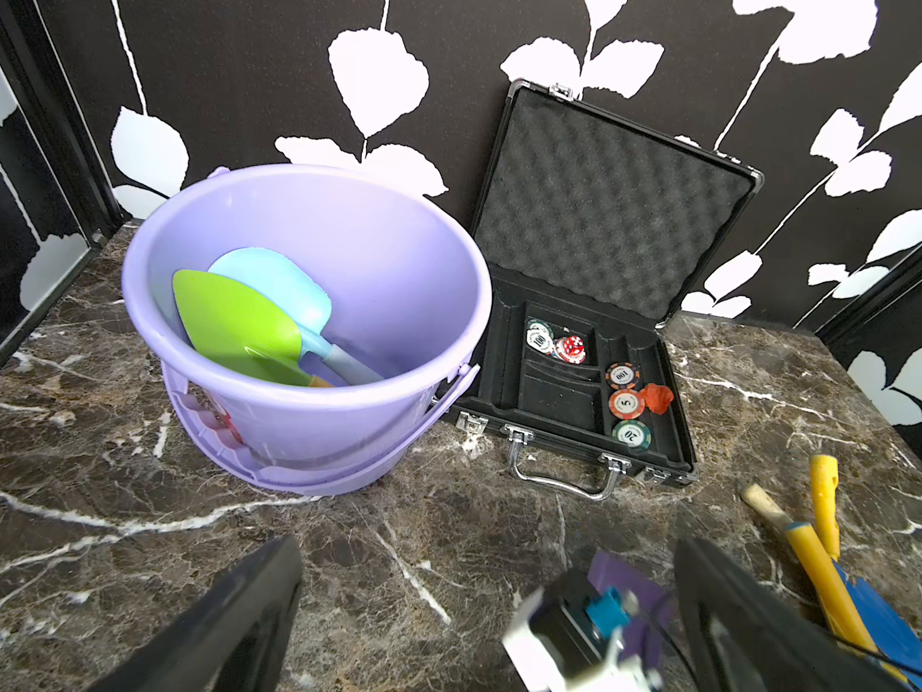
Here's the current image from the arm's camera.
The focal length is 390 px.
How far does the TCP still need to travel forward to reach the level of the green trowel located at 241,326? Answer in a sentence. The gripper's remaining advance to be level with the green trowel located at 241,326 is 18.6 centimetres.
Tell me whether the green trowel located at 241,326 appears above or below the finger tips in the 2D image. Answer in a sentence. In the 2D image, the green trowel located at 241,326 is above the finger tips.
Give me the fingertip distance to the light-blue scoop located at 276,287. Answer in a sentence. From the end effector fingertips to the light-blue scoop located at 276,287 it is 27.4 centimetres.
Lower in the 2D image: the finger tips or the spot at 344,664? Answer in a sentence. The spot at 344,664 is lower in the 2D image.
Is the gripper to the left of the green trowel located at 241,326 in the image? no
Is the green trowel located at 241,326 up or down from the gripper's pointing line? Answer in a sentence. In the gripper frame, pointing straight at the green trowel located at 241,326 requires the gripper to move down.
